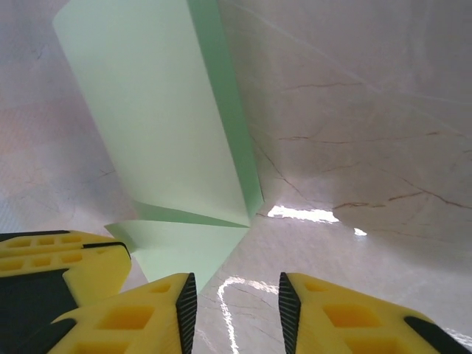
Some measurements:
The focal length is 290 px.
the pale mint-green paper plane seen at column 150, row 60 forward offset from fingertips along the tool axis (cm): 5.8
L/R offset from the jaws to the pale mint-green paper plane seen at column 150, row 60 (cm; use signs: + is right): -3.5
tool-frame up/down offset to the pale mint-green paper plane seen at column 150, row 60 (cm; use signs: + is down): -6.3
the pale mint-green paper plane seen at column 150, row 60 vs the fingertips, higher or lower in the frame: higher
